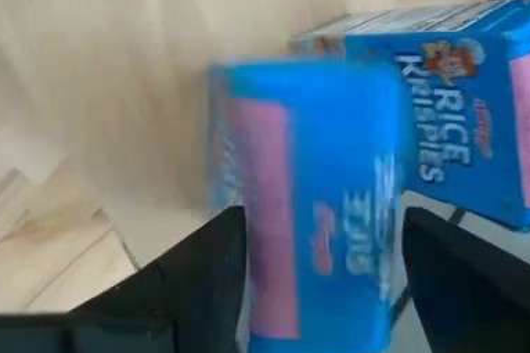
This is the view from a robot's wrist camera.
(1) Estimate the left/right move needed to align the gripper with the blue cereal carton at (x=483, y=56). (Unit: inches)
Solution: right: 2in
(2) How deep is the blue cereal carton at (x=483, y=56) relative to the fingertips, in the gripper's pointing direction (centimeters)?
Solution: approx. 5cm
